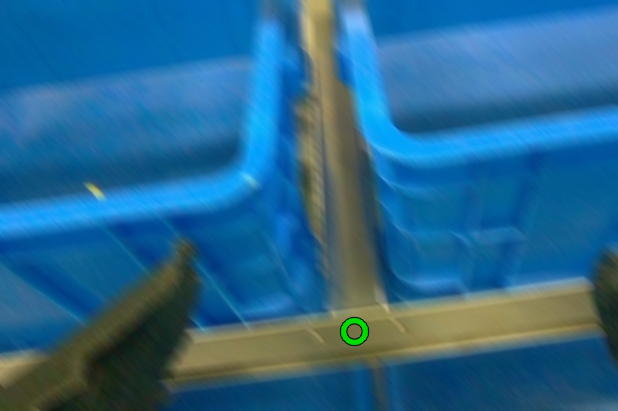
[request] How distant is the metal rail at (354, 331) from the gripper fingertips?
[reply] 247 mm, roughly.
